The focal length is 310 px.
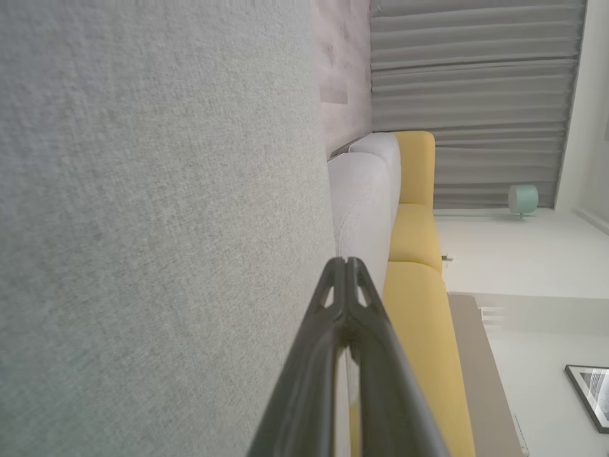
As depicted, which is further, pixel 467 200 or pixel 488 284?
pixel 467 200

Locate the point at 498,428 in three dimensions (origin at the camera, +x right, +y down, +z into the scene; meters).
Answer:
(0.719, 0.748, 1.026)

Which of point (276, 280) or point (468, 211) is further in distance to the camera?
point (468, 211)

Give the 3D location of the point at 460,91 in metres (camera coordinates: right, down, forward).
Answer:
(1.633, -1.453, 3.116)

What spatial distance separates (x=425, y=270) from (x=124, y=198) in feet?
5.448

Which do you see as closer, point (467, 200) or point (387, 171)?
point (387, 171)

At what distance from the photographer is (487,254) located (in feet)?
7.641

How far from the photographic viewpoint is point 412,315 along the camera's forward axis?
124.3cm

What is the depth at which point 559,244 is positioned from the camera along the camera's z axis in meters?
2.326

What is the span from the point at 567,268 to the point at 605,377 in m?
0.843

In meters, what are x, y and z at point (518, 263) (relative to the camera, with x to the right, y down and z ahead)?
(1.604, 0.257, 2.127)

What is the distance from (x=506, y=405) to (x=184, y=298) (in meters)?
1.448

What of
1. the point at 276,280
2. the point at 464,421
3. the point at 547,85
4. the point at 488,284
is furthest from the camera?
the point at 547,85

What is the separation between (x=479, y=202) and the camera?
133.99 inches

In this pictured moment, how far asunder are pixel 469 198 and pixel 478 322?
2.246 meters

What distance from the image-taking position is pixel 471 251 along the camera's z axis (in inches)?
94.90

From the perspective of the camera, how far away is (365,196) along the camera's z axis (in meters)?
0.937

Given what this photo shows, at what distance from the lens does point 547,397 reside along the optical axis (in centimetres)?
136.7

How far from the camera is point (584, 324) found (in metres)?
1.672

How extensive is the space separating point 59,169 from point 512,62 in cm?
387.0

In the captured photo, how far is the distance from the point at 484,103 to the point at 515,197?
1.069m

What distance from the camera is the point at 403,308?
1293mm

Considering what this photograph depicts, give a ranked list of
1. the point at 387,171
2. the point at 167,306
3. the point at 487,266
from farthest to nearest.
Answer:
the point at 487,266 → the point at 387,171 → the point at 167,306
